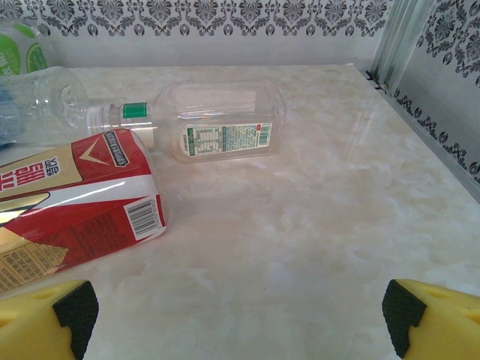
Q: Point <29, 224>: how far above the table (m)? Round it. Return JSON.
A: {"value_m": 0.06}
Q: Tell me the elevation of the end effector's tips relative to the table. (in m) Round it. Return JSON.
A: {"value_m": 0.09}
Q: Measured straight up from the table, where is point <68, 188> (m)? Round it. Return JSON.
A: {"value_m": 0.06}
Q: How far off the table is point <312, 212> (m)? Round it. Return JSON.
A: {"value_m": 0.00}
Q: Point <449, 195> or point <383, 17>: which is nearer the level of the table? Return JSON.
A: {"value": "point <449, 195>"}
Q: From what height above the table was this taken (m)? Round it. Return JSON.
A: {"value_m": 0.18}
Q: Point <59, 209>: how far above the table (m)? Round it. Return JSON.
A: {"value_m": 0.06}
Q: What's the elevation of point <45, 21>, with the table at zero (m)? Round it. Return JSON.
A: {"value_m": 0.05}
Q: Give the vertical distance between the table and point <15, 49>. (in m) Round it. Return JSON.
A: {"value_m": 0.04}
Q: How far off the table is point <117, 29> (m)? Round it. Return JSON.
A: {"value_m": 0.04}
